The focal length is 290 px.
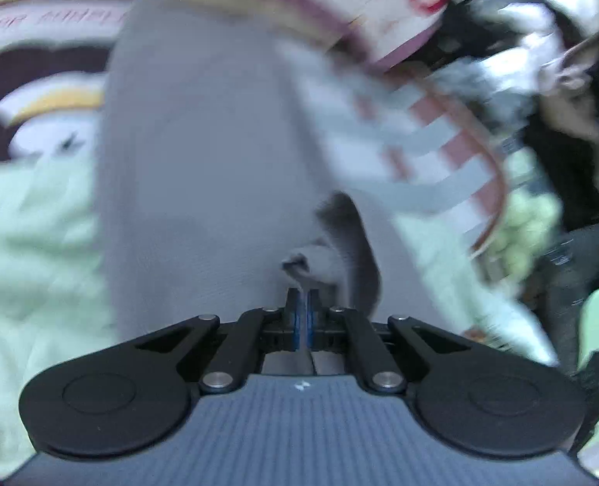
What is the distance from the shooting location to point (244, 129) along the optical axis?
0.880 ft

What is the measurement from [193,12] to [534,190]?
0.720m

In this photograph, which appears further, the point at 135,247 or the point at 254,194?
the point at 254,194

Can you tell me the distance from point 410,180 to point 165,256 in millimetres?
397

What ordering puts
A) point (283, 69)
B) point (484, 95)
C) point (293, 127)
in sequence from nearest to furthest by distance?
point (293, 127)
point (283, 69)
point (484, 95)

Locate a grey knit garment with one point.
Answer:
(204, 164)

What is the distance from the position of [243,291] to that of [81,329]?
4.37 inches

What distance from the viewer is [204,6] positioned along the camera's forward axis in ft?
1.167

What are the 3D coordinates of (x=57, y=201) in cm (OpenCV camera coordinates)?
(-15.5, -2.5, 13.6)

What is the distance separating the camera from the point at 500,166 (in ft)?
1.431

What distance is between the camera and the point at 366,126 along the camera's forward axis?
0.445m

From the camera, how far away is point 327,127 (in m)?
0.374

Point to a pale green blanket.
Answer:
(38, 241)

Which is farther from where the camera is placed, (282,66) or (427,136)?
(427,136)

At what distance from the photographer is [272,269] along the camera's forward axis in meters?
0.214

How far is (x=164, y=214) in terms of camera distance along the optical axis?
182mm

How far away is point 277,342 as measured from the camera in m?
0.098

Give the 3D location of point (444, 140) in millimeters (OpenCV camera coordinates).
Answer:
(309, -217, 535)

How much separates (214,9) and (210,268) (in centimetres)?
47.4
